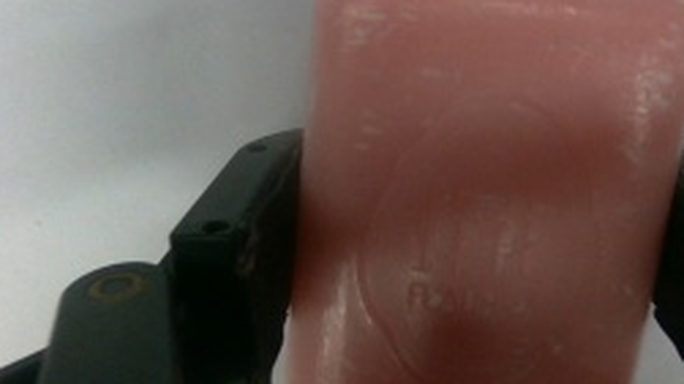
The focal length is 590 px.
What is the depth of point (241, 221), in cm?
6.7
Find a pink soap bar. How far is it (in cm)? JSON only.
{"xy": [508, 69], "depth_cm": 6.9}
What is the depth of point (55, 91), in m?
0.109
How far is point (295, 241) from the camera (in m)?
0.080
